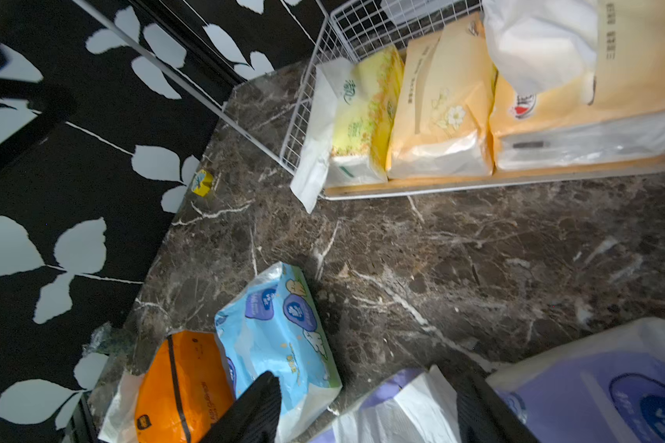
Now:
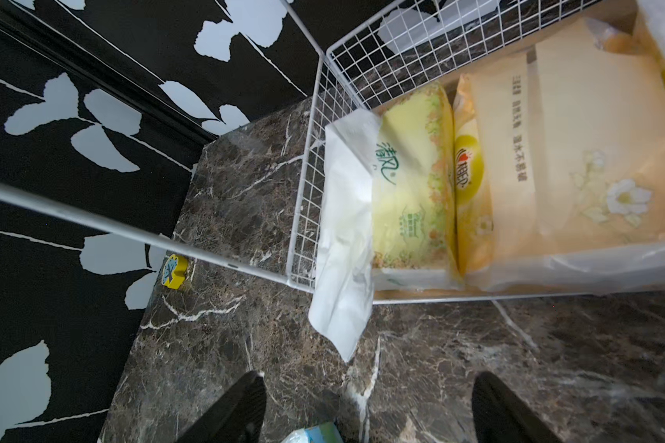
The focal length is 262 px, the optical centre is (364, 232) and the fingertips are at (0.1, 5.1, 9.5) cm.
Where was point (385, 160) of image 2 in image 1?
[347, 90]
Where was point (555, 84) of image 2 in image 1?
[441, 51]
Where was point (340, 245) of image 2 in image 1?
[314, 141]
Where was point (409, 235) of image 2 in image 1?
[352, 135]
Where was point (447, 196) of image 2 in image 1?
[381, 117]
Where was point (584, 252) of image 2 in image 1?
[432, 144]
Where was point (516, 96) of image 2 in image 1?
[422, 56]
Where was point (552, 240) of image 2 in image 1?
[419, 137]
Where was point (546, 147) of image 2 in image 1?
[425, 85]
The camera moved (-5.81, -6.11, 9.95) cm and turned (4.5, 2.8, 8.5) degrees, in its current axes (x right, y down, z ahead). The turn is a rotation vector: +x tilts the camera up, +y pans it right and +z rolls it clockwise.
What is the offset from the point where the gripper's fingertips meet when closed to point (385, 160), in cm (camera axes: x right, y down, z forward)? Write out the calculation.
Same point in image 1: (347, 90)
Lens distortion: small
Corrected for the turn = (347, 90) rotated by (-4.5, -2.8, -8.5) degrees = (316, 120)
Shift in x = 316 - 385 = -69 px
Pixels from centre = 316 - 364 = -48 px
Depth = (focal length × move right - pixels from centre × move ahead) / shift = (262 × (-5.81) - (-48) × 9.95) / (-69) = (-1522.22 - (-477.6)) / (-69) = -1044.62 / (-69) = 15.1 cm
Right of the camera ≈ 1.2 cm
Down from the camera ≈ -3.9 cm
Offset = (right, down, depth) - fingertips = (1.2, -3.9, 15.1) - (0.1, 5.1, 9.5) = (1.1, -9.0, 5.6) cm
Would the fingertips close on that exact spot? no
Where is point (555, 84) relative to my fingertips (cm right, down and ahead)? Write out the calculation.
Same point in image 1: (441, 51)
Lens distortion: small
Corrected for the turn = (441, 51) rotated by (-4.5, -2.8, -8.5) degrees = (400, 74)
Shift in x = 400 - 555 = -155 px
Pixels from centre = 400 - 364 = 36 px
Depth = (focal length × move right - pixels from centre × move ahead) / shift = (262 × (-5.81) - 36 × 9.95) / (-155) = (-1522.22 - 358.2) / (-155) = -1880.42 / (-155) = 12.1 cm
Right of the camera ≈ 8.8 cm
Down from the camera ≈ -6.4 cm
Offset = (right, down, depth) - fingertips = (8.8, -6.4, 12.1) - (0.1, 5.1, 9.5) = (8.7, -11.5, 2.6) cm
Would the fingertips close on that exact spot? no
